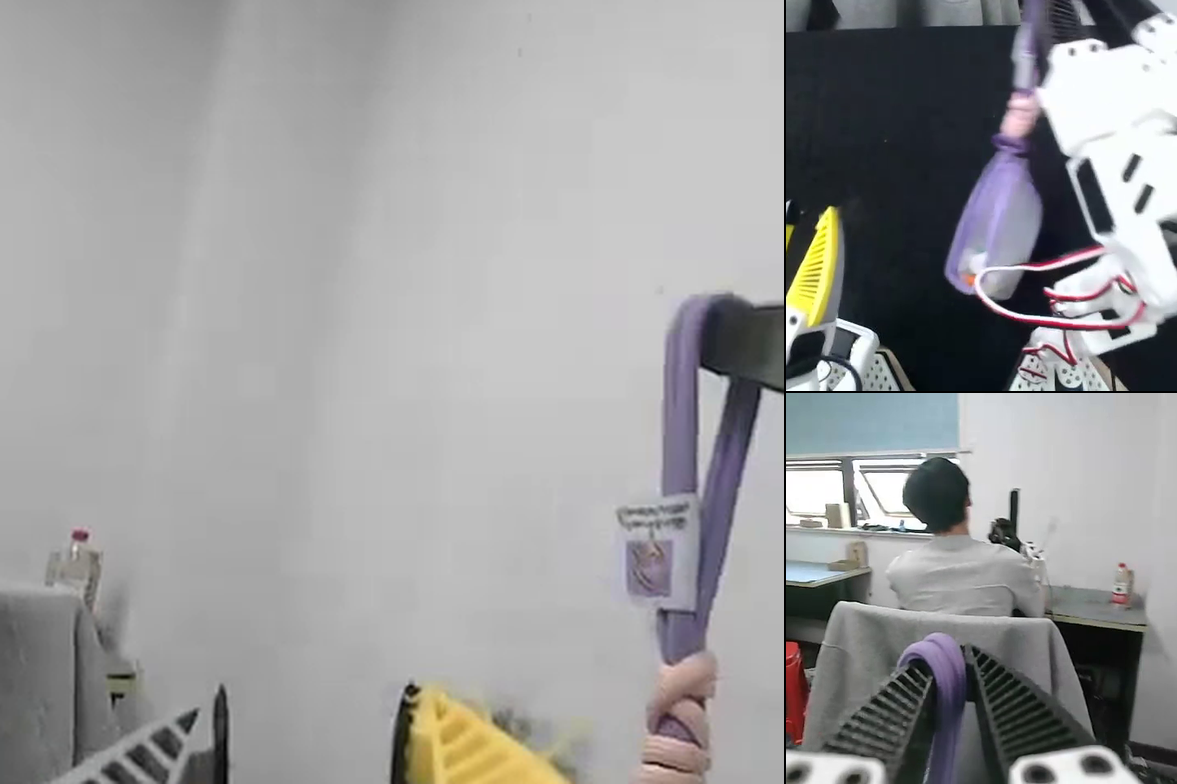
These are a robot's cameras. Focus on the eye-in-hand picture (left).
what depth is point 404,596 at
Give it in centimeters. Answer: 150.3 centimeters
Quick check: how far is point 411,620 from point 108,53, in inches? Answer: 56.4 inches
